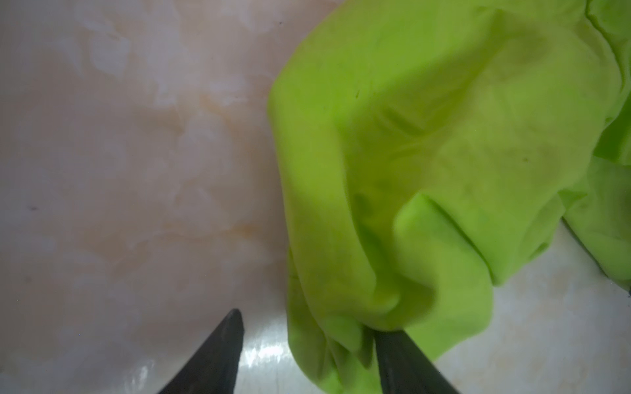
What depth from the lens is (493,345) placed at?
0.572 feet

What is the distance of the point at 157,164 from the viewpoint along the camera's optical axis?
100 mm

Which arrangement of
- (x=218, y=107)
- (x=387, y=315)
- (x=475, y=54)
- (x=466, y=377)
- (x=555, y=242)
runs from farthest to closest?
(x=555, y=242) → (x=466, y=377) → (x=475, y=54) → (x=218, y=107) → (x=387, y=315)

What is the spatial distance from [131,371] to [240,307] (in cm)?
4.9

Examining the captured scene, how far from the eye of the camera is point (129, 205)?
3.79 inches

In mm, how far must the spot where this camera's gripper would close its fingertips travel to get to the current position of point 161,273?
68

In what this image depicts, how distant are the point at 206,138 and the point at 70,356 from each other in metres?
0.10

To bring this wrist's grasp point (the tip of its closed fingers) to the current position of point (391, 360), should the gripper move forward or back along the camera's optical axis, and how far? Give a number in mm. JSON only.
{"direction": "back", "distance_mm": 20}

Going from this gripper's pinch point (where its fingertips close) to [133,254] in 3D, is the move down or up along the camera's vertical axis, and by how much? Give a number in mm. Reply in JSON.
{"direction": "up", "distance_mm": 27}

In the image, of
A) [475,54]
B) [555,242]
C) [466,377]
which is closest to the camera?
[475,54]

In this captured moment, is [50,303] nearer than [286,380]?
Yes

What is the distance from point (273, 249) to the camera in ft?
0.38

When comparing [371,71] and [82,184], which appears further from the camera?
[371,71]

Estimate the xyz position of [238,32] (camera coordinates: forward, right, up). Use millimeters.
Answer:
(113, -36, 79)

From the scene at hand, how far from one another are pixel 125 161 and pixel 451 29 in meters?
0.18

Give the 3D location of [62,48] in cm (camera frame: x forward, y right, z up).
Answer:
(9.0, -10.0, 5.7)

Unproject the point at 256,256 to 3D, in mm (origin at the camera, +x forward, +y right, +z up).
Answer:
(114, -27, -29)

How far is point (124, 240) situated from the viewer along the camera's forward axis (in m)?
0.10

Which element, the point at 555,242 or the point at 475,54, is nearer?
the point at 475,54

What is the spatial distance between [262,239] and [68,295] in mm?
79

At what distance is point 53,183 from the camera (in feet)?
0.29

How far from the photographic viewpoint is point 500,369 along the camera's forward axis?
6.96 inches

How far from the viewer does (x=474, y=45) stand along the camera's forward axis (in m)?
0.13

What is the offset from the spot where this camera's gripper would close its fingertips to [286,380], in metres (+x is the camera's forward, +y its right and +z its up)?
(0.023, -0.011, -0.041)

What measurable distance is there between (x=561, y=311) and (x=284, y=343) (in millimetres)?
269

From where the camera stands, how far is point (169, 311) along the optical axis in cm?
10.0

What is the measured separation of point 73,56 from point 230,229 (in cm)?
9.3
